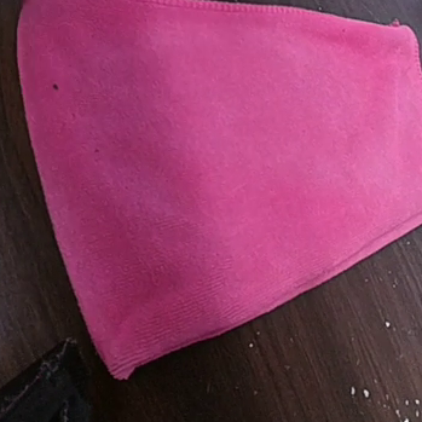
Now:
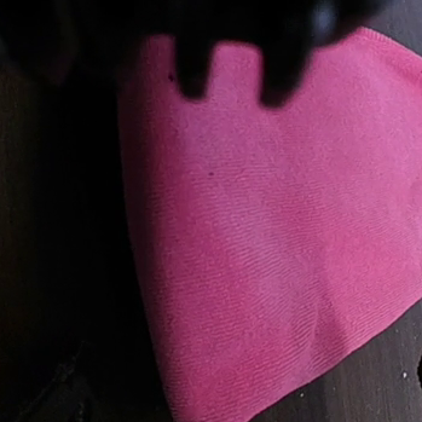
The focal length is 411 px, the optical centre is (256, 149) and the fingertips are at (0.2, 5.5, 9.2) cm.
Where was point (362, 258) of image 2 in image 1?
[285, 208]
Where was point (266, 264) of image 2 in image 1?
[165, 219]
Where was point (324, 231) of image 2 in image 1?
[232, 187]
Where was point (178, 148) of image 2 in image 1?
[66, 135]
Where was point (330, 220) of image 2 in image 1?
[237, 177]
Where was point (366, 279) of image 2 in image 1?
[295, 228]
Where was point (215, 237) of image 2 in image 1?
[107, 199]
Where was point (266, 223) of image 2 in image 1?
[161, 185]
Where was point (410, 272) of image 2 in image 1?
[351, 217]
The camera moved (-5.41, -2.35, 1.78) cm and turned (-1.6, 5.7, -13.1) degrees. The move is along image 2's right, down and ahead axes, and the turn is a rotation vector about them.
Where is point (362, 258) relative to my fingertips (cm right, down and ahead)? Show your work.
In image 1: (285, 208)
Lens distortion: small
With the camera's turn undone = (285, 208) rotated by (1.6, -5.7, 13.1) degrees = (232, 197)
Parallax in x = 232 - 362 = -130 px
Pixels from centre = 232 - 256 = -24 px
Depth = (focal length * move right - pixels from centre * move ahead) / parallax = (411 * (-5.41) - (-24) * 1.78) / (-130) = (-2223.51 - (-42.72)) / (-130) = -2180.79 / (-130) = 16.8 cm
Right of the camera: about 4.5 cm
Down from the camera: about 4.6 cm
Offset = (right, down, depth) - fingertips = (4.5, 4.6, 16.8) - (0.2, 5.5, 9.2) = (4.3, -0.9, 7.6) cm
Between the fingers? no
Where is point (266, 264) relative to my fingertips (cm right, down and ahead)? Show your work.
In image 1: (165, 219)
Lens distortion: small
With the camera's turn undone = (165, 219) rotated by (1.6, -5.7, 13.1) degrees = (109, 181)
Parallax in x = 109 - 266 = -157 px
Pixels from centre = 109 - 256 = -147 px
Depth = (focal length * move right - pixels from centre * move ahead) / parallax = (411 * (-5.41) - (-147) * 1.78) / (-157) = (-2223.51 - (-261.66)) / (-157) = -1961.85 / (-157) = 12.5 cm
Right of the camera = (x - centre x) * depth / focal length = (266 - 256) * 12.5 / 411 = 0.3 cm
Down from the camera = (y - centre y) * depth / focal length = (264 - 149) * 12.5 / 411 = 3.5 cm
Offset = (right, down, depth) - fingertips = (0.3, 3.5, 12.5) - (0.2, 5.5, 9.2) = (0.1, -2.0, 3.3) cm
Between the fingers? no
